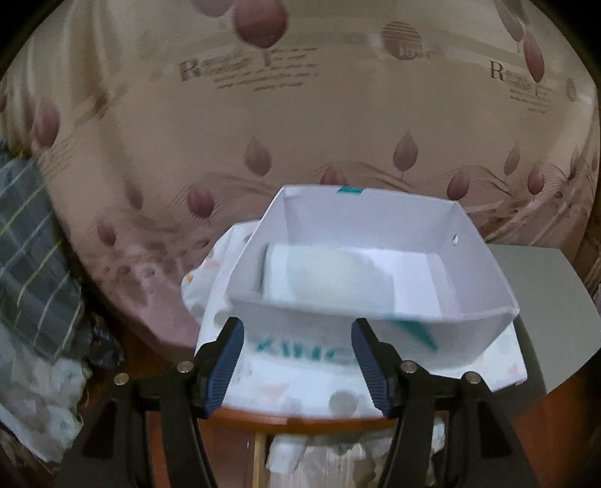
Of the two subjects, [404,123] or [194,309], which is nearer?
[404,123]

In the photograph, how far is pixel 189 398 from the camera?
6.2 cm

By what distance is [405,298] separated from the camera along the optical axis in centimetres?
30.7

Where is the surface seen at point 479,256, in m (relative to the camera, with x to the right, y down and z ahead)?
(0.238, -0.002, 0.232)

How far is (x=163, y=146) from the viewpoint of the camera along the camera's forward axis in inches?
14.36

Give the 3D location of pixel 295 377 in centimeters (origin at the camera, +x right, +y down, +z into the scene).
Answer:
(-0.1, 13.5, 23.8)

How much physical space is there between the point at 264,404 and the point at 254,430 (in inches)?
1.46

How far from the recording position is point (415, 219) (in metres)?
0.335

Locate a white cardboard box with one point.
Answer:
(376, 312)

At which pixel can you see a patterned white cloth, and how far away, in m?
(301, 383), 0.232 m

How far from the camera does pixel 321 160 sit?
41.7 centimetres

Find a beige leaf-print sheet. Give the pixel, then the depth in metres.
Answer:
(301, 131), 0.377 metres

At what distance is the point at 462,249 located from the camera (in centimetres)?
27.9

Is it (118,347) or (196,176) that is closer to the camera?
(196,176)

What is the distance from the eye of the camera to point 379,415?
19.4cm

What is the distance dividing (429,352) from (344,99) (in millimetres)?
396

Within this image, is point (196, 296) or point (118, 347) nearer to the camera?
point (196, 296)

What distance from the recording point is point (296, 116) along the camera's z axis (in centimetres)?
35.3

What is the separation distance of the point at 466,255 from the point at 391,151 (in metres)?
0.245

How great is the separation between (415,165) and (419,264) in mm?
209
